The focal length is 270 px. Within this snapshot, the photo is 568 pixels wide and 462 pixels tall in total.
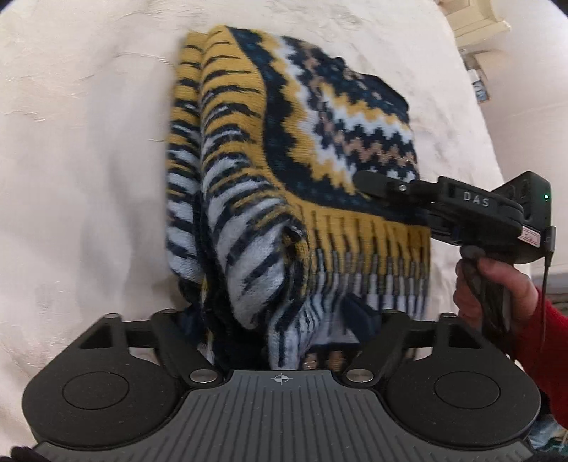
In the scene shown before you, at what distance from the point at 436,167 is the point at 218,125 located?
34.9cm

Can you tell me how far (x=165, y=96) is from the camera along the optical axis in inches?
4.76

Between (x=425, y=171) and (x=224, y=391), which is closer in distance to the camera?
(x=224, y=391)

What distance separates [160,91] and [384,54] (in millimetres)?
361

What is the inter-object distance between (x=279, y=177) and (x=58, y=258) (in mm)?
129

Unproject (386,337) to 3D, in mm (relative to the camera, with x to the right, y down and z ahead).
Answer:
(34, 32, 77)

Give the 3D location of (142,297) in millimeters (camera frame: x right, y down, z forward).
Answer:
(-68, 29, 113)

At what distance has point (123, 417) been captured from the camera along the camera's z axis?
0.137ft

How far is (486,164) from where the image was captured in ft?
2.24

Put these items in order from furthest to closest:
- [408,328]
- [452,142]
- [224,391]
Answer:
[452,142]
[408,328]
[224,391]

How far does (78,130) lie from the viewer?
0.300 feet

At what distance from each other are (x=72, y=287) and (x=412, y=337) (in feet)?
0.47

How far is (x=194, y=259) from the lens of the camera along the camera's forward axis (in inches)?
4.84

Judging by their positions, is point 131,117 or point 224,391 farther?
point 131,117

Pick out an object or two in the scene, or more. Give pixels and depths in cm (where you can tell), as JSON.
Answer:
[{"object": "cream embroidered bedspread", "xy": [89, 177], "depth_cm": 9.7}, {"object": "sweater", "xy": [284, 159], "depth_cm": 15.6}, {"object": "red sleeve", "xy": [554, 338]}]

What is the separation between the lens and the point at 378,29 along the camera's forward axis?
332 millimetres

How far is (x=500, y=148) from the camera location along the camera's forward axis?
1542mm

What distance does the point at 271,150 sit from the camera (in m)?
0.15
